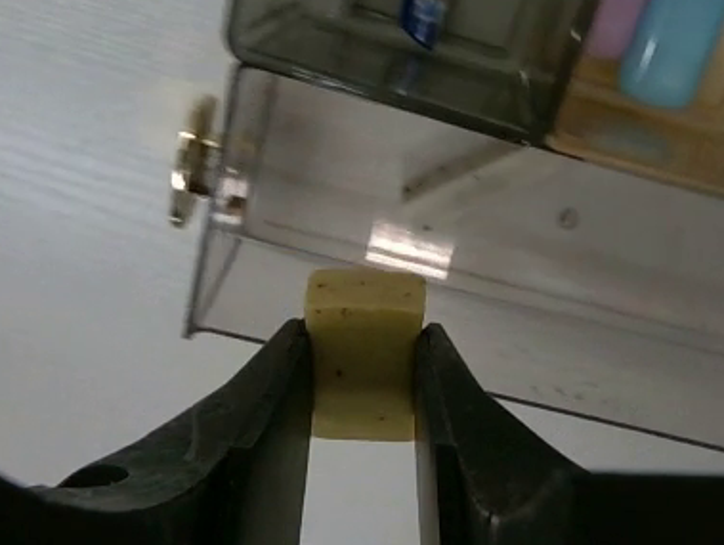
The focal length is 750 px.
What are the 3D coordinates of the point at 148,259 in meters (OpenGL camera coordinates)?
(-0.077, 0.005, -0.272)

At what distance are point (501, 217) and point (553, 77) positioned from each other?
0.288 feet

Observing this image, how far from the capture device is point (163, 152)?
25.3 cm

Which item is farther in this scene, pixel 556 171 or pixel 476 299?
pixel 476 299

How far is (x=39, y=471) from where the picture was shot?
0.322 m

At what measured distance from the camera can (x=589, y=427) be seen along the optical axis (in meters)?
0.296

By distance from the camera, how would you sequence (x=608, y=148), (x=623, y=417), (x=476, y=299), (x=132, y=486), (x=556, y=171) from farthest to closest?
(x=476, y=299), (x=556, y=171), (x=623, y=417), (x=608, y=148), (x=132, y=486)

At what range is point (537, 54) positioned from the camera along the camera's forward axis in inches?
8.81

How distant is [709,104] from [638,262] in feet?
0.195

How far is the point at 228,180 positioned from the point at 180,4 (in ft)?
0.193

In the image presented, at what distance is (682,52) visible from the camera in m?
0.209

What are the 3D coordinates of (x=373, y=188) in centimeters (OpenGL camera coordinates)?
(0.4, 2.9, -25.5)

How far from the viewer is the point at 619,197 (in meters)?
0.251

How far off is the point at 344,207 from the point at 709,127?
123mm

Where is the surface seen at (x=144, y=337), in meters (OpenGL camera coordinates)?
(-0.082, -0.024, -0.288)

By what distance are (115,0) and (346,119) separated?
8.0 cm

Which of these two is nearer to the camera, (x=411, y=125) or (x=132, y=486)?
(x=132, y=486)

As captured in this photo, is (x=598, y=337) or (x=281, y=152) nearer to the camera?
(x=281, y=152)

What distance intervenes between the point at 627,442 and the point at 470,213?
0.120 meters

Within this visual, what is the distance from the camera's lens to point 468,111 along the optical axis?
177 millimetres

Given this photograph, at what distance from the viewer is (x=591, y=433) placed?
0.297 metres

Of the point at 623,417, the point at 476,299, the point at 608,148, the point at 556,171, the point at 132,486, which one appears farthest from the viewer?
the point at 476,299

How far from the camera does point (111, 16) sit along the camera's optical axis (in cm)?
23.4
